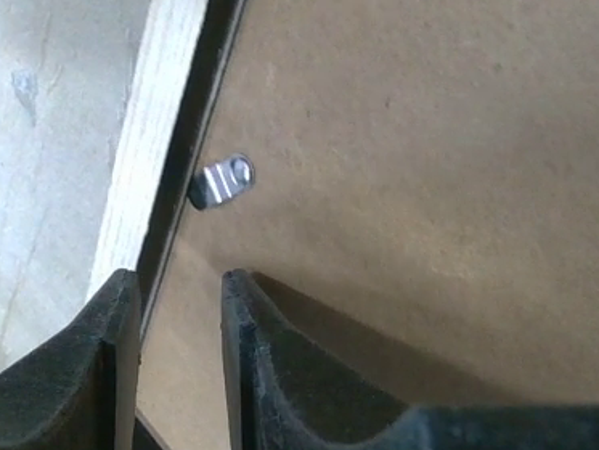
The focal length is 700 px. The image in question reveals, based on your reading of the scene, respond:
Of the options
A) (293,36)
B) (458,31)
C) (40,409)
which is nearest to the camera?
(40,409)

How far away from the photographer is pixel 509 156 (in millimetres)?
107

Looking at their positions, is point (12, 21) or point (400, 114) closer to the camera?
point (400, 114)

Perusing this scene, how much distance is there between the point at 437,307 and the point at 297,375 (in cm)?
4.0

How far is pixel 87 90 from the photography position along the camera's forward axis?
0.614 feet

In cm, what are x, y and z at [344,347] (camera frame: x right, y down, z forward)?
(0.8, 2.3, 13.7)

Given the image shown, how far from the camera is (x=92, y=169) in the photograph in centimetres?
19.7

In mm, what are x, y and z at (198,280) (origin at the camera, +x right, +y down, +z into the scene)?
(-24, 13, 163)

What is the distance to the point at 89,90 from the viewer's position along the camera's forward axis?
0.186 metres

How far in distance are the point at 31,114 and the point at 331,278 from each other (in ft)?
0.416

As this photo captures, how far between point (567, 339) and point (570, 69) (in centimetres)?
3.9

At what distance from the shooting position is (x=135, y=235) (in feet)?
0.527

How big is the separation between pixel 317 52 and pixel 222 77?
2.4 centimetres

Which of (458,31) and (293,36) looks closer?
(458,31)

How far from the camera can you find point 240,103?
5.47 inches

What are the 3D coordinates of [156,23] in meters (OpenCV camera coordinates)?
(-0.028, -0.039, 0.132)

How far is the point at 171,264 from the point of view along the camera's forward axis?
0.168m

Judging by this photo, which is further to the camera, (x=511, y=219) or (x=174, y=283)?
(x=174, y=283)

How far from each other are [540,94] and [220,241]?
0.251 ft

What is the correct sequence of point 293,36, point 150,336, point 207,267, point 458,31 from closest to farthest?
point 458,31 < point 293,36 < point 207,267 < point 150,336

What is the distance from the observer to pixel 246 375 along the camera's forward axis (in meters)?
0.102

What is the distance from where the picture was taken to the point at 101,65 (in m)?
0.179

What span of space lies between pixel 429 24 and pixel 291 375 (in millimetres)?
56
